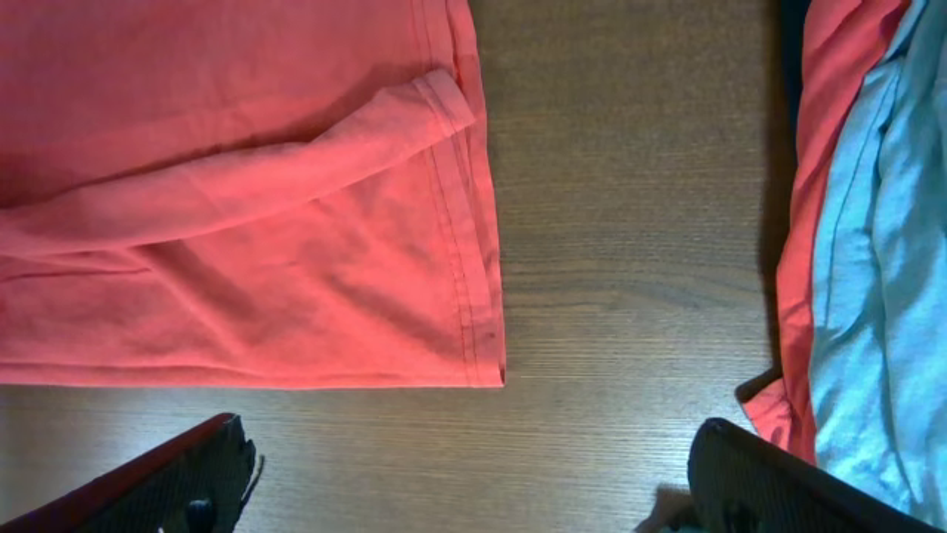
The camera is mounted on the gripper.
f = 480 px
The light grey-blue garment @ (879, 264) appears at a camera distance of 8.5 in.
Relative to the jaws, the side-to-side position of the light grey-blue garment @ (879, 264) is 7.3 in right.
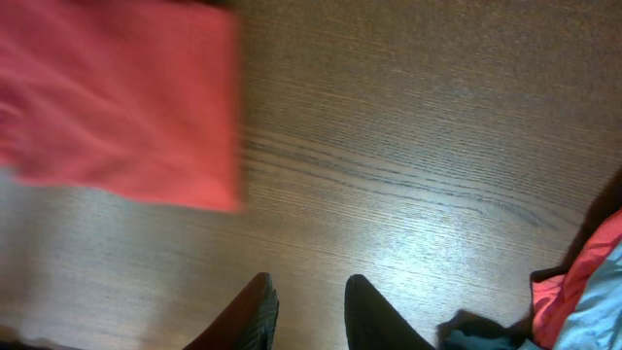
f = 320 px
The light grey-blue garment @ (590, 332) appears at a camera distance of 10.2 in.
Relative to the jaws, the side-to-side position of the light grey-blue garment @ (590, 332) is 9.2 in right.
